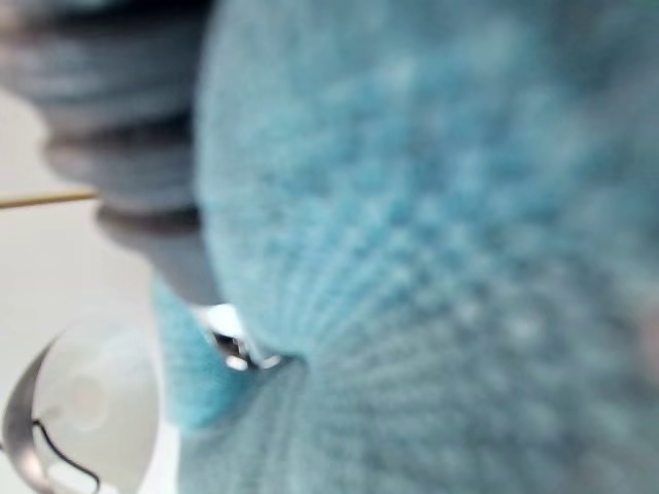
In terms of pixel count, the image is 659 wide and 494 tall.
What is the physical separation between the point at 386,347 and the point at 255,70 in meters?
0.04

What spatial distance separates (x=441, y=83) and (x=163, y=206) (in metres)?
0.05

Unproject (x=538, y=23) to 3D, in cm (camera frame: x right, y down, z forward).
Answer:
(2.2, -2.4, 3.0)

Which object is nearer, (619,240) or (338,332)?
(619,240)

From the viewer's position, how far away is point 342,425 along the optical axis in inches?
1.84

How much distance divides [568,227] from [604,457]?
2.2cm

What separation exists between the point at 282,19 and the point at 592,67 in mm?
33

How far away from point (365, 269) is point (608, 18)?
3.6cm

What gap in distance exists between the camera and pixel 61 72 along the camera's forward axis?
4.0 centimetres

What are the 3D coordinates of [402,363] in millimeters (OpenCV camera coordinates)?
(11, 14, 42)

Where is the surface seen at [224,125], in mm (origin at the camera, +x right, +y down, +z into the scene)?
(-15, -21, 48)

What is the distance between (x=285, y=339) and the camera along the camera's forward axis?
60 mm

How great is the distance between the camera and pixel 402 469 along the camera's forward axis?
0.04 meters

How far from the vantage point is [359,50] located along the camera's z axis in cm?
3.5

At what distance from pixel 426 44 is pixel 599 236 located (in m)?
0.03

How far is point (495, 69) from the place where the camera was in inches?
1.28

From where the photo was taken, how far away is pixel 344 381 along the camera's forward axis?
0.160 ft

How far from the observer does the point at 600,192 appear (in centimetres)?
3.0

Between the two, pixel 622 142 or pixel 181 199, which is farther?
pixel 181 199

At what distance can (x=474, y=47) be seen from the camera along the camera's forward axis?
3.3 cm
